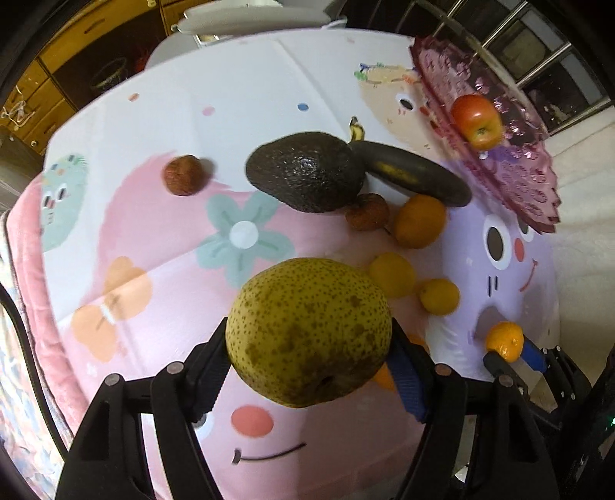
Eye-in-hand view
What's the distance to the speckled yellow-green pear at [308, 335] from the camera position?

Depth: 7.1 cm.

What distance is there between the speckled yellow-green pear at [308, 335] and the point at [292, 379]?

About 1.6 cm, straight-line.

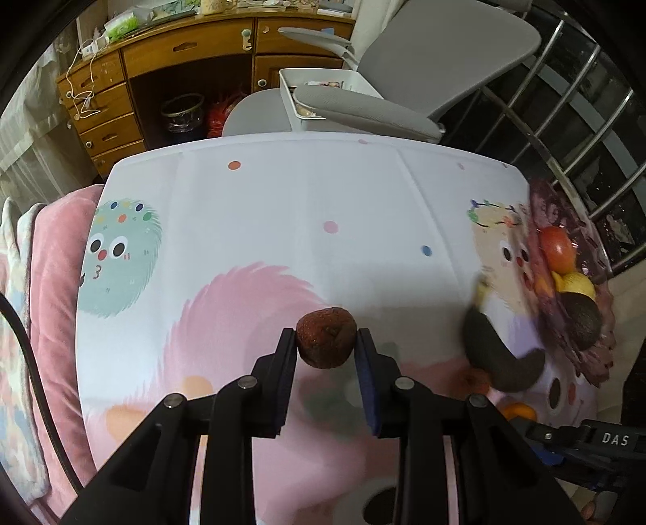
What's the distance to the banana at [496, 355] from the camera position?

Depth: 15.8 cm.

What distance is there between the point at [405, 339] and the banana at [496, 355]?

About 8.3 cm, straight-line.

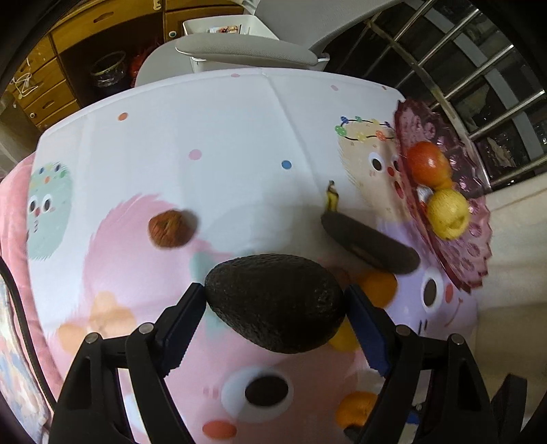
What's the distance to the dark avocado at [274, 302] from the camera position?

Depth: 9.2 cm.

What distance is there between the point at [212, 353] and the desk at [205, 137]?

About 20.2 cm, straight-line.

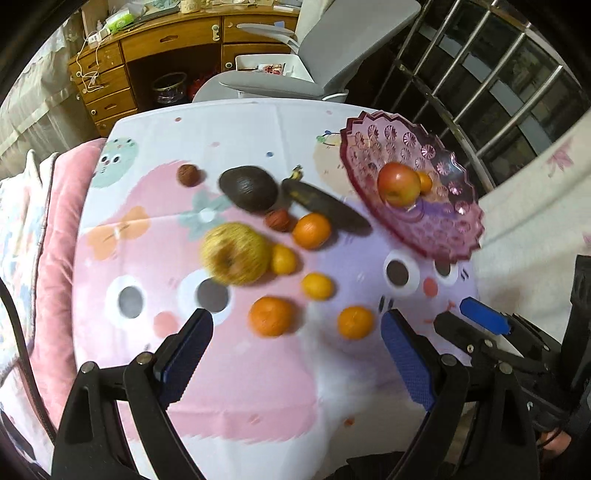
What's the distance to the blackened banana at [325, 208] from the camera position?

Depth: 25.9 cm.

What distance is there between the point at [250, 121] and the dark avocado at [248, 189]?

About 18.6 cm, straight-line.

